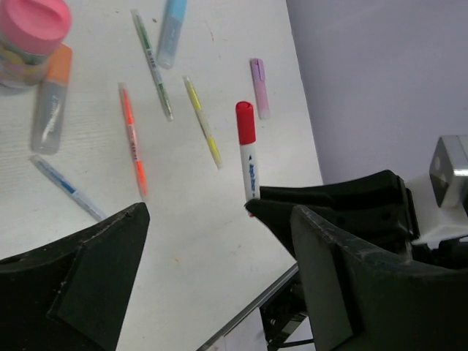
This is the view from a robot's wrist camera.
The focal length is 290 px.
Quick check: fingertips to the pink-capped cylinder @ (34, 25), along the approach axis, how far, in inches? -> 4.9 in
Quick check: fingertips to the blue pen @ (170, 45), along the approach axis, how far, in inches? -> 12.7 in
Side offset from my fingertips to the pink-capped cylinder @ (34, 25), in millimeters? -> 130 mm left
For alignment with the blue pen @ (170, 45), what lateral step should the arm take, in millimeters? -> 81 mm left
